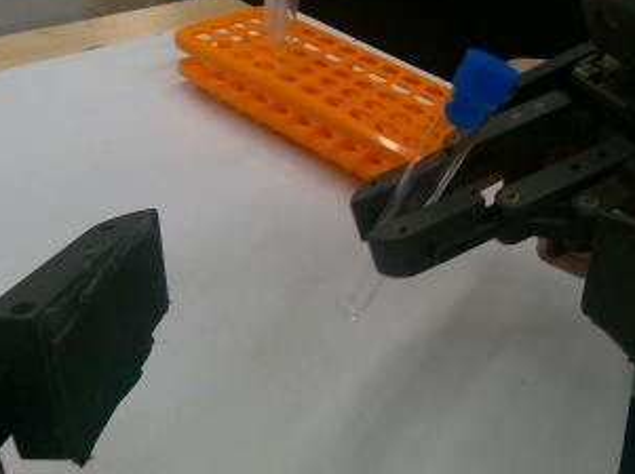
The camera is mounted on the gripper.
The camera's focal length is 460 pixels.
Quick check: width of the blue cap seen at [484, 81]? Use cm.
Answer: 1.5 cm
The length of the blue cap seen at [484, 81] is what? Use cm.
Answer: 2.2 cm
